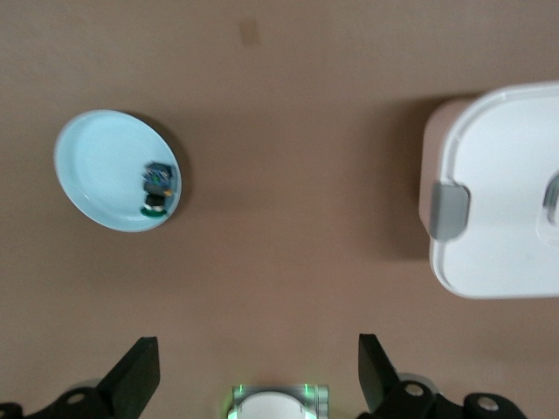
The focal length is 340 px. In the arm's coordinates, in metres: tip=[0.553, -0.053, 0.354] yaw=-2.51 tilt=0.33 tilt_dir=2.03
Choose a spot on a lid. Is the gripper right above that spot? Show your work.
Lid: at (500, 154)
Where the gripper would land: (288, 156)
Offset right in the image ≈ 0.212 m
Offset up in the image ≈ 0.041 m
Image right, in the arm's axes = (cos(yaw), sin(yaw)) = (cos(-2.51), sin(-2.51)) = (-0.807, -0.590)
Image up, in the arm's axes = (-sin(yaw), cos(yaw)) = (0.590, -0.807)
Move = offset right × image right + offset up × image up = 0.212 × (-0.807, -0.590) + 0.041 × (0.590, -0.807) = (-0.147, -0.158) m
Goal = tip + move = (0.553, -0.053) + (-0.147, -0.158) = (0.406, -0.211) m
Distance to move = √((-0.147)² + (-0.158)²) = 0.216 m
Lined up (within 0.02 m)? 0.216 ≥ 0.02, so no
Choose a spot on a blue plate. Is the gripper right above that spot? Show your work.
Blue plate: at (106, 147)
Where the gripper would land: (288, 156)
Offset right in the image ≈ -0.270 m
Offset up in the image ≈ 0.015 m
Image right, in the arm's axes = (cos(yaw), sin(yaw)) = (cos(-2.51), sin(-2.51)) = (-0.807, -0.590)
Image up, in the arm's axes = (-sin(yaw), cos(yaw)) = (0.590, -0.807)
Move = offset right × image right + offset up × image up = -0.270 × (-0.807, -0.590) + 0.015 × (0.590, -0.807) = (0.227, 0.147) m
Goal = tip + move = (0.553, -0.053) + (0.227, 0.147) = (0.780, 0.094) m
Distance to move = √(0.227² + 0.147²) = 0.270 m
Lined up (within 0.02 m)? 0.270 ≥ 0.02, so no
